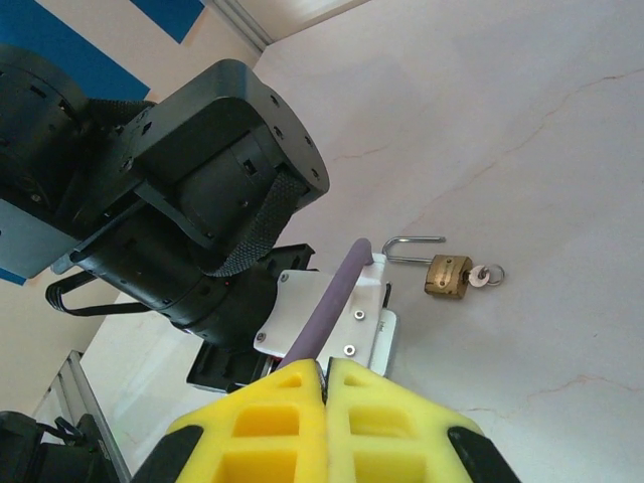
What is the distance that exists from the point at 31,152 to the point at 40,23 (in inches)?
26.27

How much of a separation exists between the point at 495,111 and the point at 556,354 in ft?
0.677

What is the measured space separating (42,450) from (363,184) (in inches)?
17.65

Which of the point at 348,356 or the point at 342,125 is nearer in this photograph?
the point at 348,356

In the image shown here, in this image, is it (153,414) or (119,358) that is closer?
(153,414)

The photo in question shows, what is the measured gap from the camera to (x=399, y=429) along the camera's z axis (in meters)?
0.072

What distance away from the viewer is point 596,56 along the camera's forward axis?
29.0cm

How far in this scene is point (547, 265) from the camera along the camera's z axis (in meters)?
0.244

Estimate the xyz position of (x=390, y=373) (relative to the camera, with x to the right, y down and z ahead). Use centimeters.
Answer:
(5.0, 9.4, 27.9)

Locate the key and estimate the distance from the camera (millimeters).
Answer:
[487, 274], 259 millimeters

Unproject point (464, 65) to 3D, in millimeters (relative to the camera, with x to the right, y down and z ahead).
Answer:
(141, -172, 383)

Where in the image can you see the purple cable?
[327, 307]

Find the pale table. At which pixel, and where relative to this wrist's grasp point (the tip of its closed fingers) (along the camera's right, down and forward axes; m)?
(543, 121), offset (0.167, -0.124, 0.201)

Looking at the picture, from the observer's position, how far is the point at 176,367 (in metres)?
0.465

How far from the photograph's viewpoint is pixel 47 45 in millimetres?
629

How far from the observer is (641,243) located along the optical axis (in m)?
0.216

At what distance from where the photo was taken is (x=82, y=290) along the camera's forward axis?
0.706 meters

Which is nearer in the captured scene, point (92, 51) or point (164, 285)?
point (164, 285)

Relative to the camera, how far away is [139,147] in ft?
0.519

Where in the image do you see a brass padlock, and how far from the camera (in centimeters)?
[448, 275], 27.1 centimeters

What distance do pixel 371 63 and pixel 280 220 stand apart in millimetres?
407
